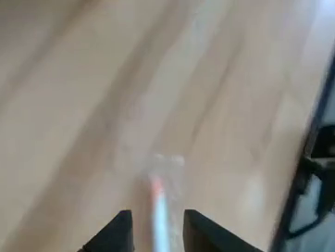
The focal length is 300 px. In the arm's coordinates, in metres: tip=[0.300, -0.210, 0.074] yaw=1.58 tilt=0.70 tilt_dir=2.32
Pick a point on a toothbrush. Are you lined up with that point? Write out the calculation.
Toothbrush: pixel (155, 204)
Going straight down, the gripper lands at: (76, 212)
Offset right in the picture ≈ 0.051 m
Offset up in the picture ≈ 0.005 m
Picture right, in the arm's axes = (cos(yaw), sin(yaw)) = (cos(1.58), sin(1.58)) = (-0.009, 1.000)
Picture up, in the arm's axes = (-sin(yaw), cos(yaw)) = (-1.000, -0.009)
Move = offset right × picture right + offset up × picture up = 0.051 × (-0.009, 1.000) + 0.005 × (-1.000, -0.009) = (-0.005, 0.051) m
New position = tip + move = (0.300, -0.210) + (-0.005, 0.051) = (0.295, -0.159) m
Distance to move = √((-0.005)² + 0.051²) = 0.051 m
Lined up (within 0.02 m)? 0.051 ≥ 0.02, so no
